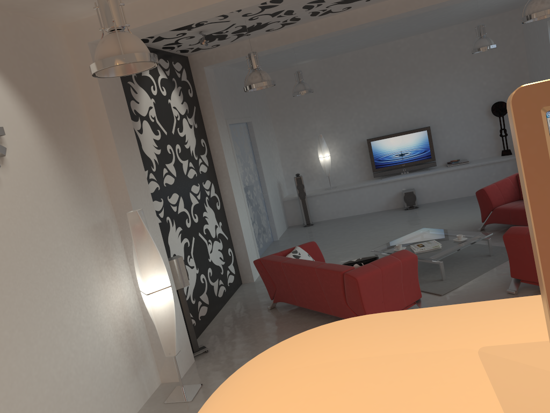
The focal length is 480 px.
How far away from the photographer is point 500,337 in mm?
866

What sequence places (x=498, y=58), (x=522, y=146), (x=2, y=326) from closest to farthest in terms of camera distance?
1. (x=522, y=146)
2. (x=2, y=326)
3. (x=498, y=58)

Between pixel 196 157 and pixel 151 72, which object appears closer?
pixel 151 72

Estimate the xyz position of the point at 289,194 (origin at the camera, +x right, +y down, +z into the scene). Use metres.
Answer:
(0.34, -0.29, 11.42)

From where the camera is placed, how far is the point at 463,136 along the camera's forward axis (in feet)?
33.8

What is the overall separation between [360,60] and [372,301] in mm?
7201

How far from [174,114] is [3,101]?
2812 mm

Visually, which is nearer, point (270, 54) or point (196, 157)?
point (196, 157)

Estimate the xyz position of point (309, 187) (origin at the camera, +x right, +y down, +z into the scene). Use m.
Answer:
(0.81, -0.45, 11.29)

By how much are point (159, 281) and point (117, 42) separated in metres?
2.26

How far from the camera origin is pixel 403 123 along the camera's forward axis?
10528 millimetres

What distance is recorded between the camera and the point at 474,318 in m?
0.96

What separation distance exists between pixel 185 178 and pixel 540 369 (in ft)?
18.5

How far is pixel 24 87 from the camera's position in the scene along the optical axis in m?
3.66

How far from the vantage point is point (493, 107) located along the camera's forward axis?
9877 mm

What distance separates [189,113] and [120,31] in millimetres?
4016

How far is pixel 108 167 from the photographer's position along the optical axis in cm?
442

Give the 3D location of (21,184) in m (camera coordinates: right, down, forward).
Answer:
(-1.84, -0.16, 3.46)

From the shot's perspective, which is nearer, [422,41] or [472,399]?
[472,399]

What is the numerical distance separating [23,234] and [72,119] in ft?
3.96

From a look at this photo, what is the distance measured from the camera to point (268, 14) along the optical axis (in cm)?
551

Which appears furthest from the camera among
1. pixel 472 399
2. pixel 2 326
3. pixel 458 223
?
pixel 458 223

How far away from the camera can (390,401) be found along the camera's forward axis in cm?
75
